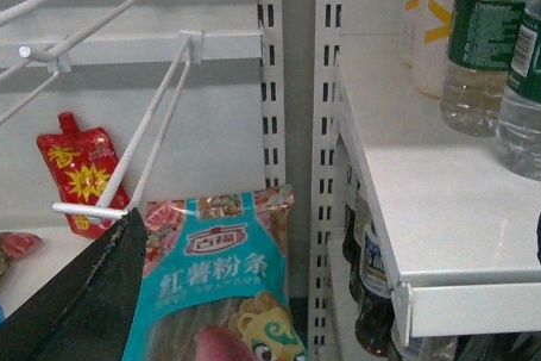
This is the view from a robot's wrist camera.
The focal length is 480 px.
Horizontally, the teal snack bag near (220, 306) is offset from the gripper to the left.
In the gripper's forward direction, the gap from the tips to the teal snack bag near (220, 306) measures 250 mm.
